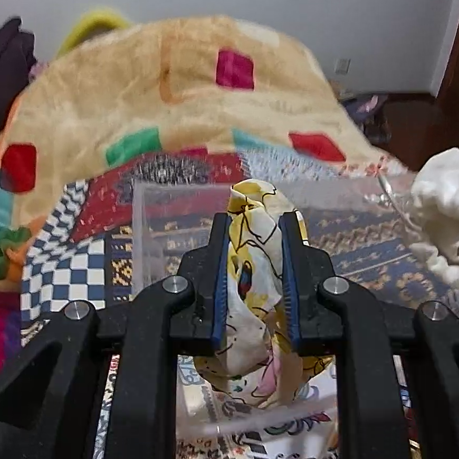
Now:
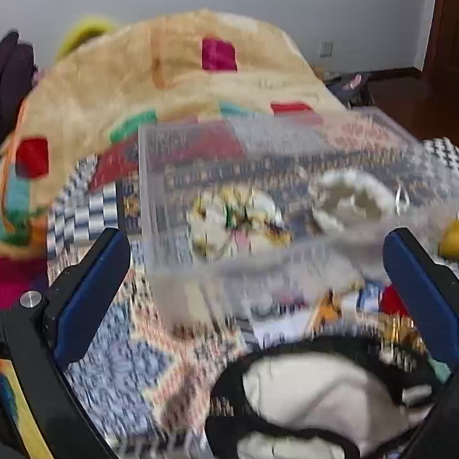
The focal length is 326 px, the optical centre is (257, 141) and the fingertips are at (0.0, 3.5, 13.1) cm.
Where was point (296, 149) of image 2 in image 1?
[317, 199]
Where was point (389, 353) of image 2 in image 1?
out of view
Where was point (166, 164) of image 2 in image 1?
[166, 220]
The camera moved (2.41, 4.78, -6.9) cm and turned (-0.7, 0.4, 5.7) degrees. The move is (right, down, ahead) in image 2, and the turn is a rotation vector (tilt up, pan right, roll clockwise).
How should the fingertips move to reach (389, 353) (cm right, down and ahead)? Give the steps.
Match in image 1: out of view, so can't triangulate
Estimated depth ≈ 13.7 cm
Right of the camera ≈ 7.0 cm
Down from the camera ≈ 11.4 cm
From the fingertips = (right, down, depth) - fingertips = (7.0, 11.4, 13.7) - (0.0, 3.5, 13.1) = (7.0, 7.9, 0.6) cm
If I closed now, would that point be between the fingertips? no
